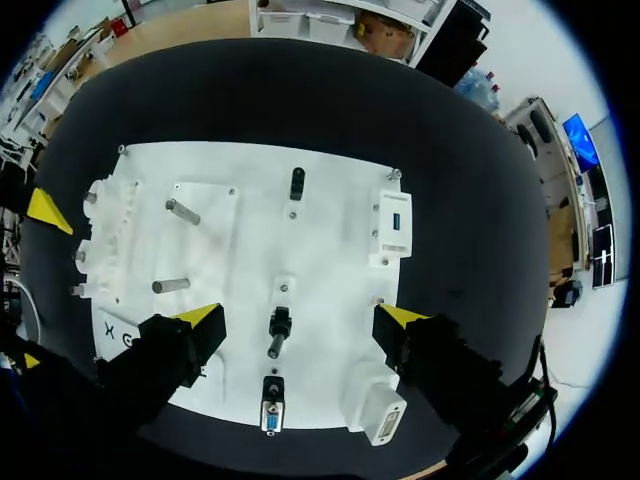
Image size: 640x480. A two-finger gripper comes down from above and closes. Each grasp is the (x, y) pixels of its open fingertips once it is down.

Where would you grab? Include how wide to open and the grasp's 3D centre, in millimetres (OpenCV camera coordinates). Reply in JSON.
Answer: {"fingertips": [[255, 326], [306, 330]], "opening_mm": 35, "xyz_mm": [-19, 64, 134]}

